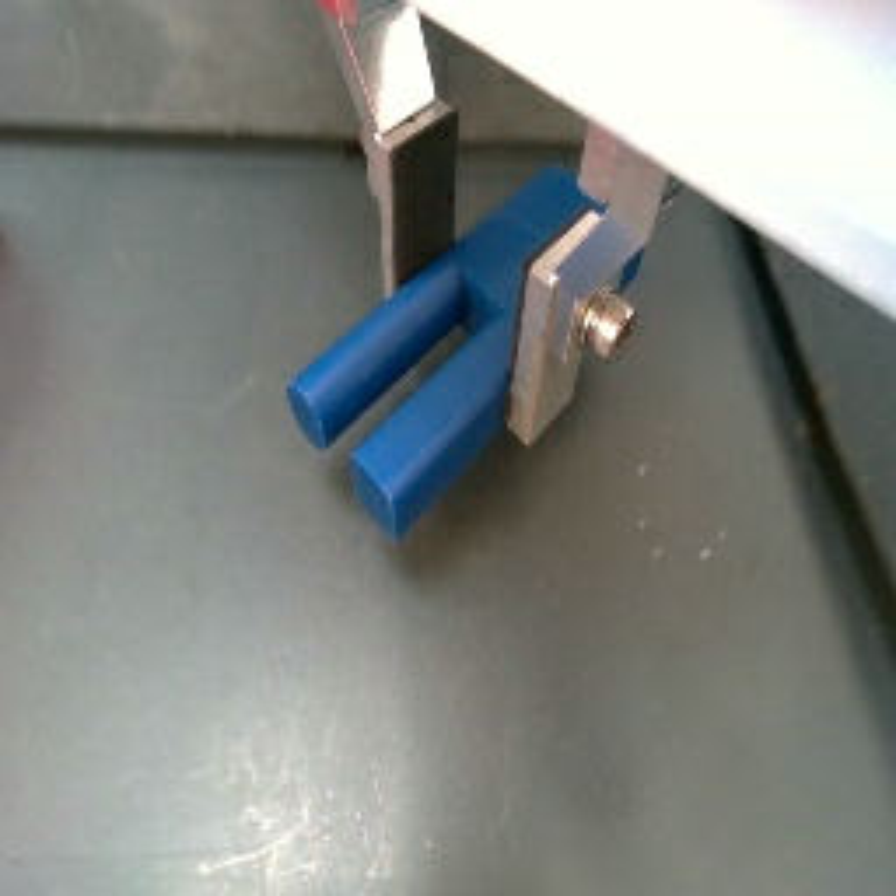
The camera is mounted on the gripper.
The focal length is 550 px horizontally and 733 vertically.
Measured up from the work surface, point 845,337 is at 0.02 metres.
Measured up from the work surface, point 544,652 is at 0.00 metres.
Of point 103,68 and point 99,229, point 99,229 is lower.
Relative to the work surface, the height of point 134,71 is 0.02 metres.
